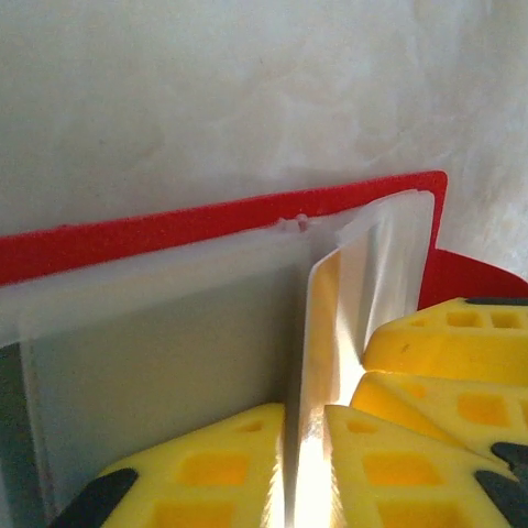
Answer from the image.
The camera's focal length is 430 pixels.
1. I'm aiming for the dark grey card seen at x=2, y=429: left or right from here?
left
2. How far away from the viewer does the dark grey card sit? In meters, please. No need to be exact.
0.05
